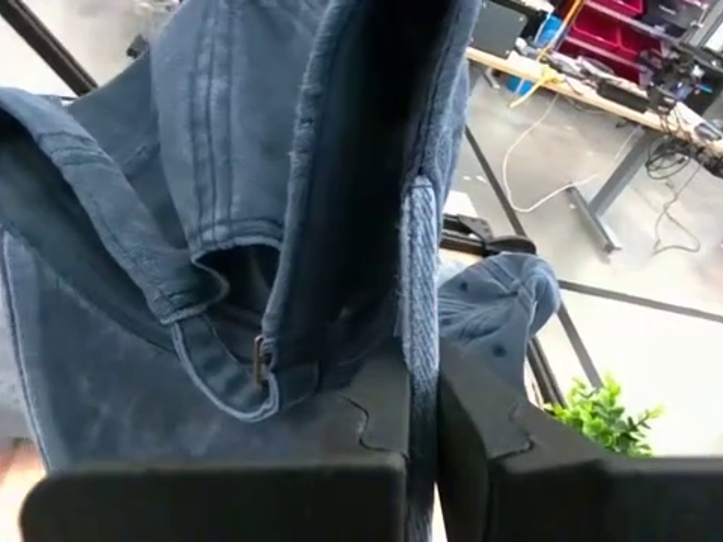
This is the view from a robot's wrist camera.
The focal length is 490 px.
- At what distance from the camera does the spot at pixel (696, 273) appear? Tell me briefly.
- 3.06 meters from the camera.
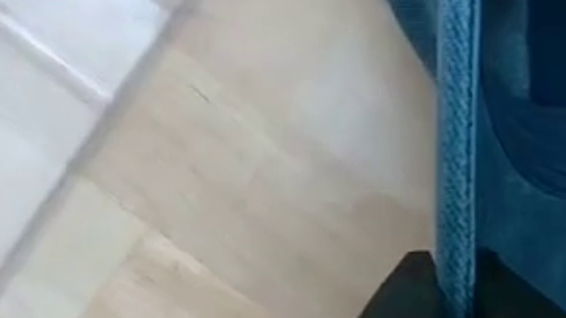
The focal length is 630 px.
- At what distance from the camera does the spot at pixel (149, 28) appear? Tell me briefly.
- 0.19 meters from the camera.
